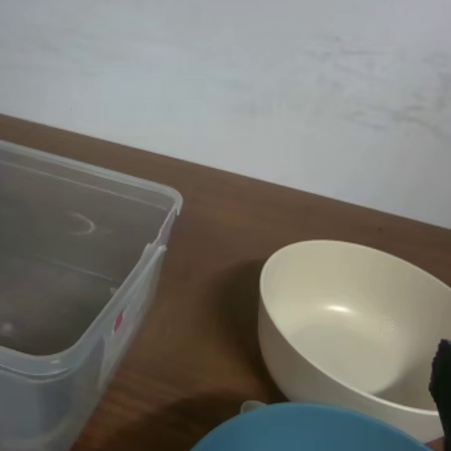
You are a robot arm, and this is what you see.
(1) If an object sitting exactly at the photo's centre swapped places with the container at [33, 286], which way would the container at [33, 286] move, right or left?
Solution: right
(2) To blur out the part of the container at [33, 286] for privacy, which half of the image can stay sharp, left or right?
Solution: right
